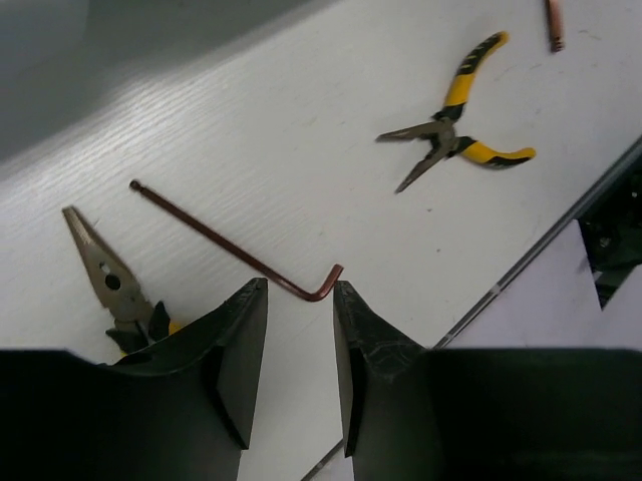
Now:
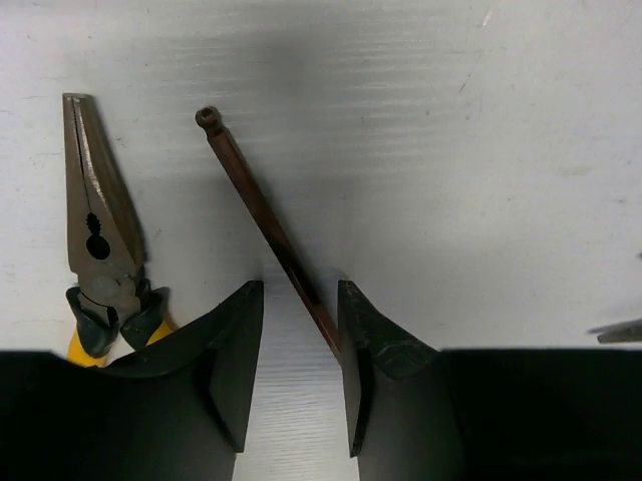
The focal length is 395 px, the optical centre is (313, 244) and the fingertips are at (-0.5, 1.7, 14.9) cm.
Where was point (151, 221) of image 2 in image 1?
[134, 259]
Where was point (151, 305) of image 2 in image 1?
[159, 307]
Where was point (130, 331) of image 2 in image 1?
[154, 329]
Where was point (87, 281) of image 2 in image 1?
[115, 308]
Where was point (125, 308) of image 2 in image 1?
[145, 314]
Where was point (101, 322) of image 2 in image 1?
[135, 334]
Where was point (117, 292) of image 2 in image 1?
[135, 306]
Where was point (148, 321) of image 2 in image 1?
[163, 317]
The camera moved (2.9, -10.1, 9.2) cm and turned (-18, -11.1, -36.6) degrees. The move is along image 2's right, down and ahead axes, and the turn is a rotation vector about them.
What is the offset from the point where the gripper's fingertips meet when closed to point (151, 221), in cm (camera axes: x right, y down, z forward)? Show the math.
Same point in image 1: (134, 259)
Lens distortion: small
Corrected for the turn = (134, 259) rotated by (18, 11.1, 36.6) degrees = (271, 53)
Disparity in y = 53 − 221 = -168 px
Pixels from centre = 53 − 244 = -191 px
Depth = (focal length × move down − pixels from centre × move ahead) / disparity = (395 × (-10.1) − (-191) × 9.2) / (-168) = (-3989.5 − (-1757.2)) / (-168) = -2232.3 / (-168) = 13.3 cm
Right of the camera = (x − centre x) × depth / focal length = (151 − 313) × 13.3 / 395 = -5.5 cm
Down from the camera = (y − centre y) × depth / focal length = (221 − 244) × 13.3 / 395 = -0.8 cm
From the fingertips = (right, down, depth) − fingertips = (-5.5, -0.8, 13.3) − (-0.5, 1.7, 14.9) = (-5.0, -2.5, -1.6) cm
Between the fingers? no
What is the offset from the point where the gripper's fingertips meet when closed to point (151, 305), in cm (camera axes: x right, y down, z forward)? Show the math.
Same point in image 1: (159, 307)
Lens distortion: small
Corrected for the turn = (159, 307) rotated by (18, 11.1, 36.6) degrees = (266, 111)
Disparity in y = 111 − 305 = -194 px
Pixels from centre = 111 − 244 = -133 px
Depth = (focal length × move down − pixels from centre × move ahead) / disparity = (395 × (-10.1) − (-133) × 9.2) / (-194) = (-3989.5 − (-1223.6)) / (-194) = -2765.9 / (-194) = 14.3 cm
Right of the camera = (x − centre x) × depth / focal length = (151 − 313) × 14.3 / 395 = -5.9 cm
Down from the camera = (y − centre y) × depth / focal length = (305 − 244) × 14.3 / 395 = 2.2 cm
From the fingertips = (right, down, depth) − fingertips = (-5.9, 2.2, 14.3) − (-0.5, 1.7, 14.9) = (-5.4, 0.5, -0.6) cm
Between the fingers? no
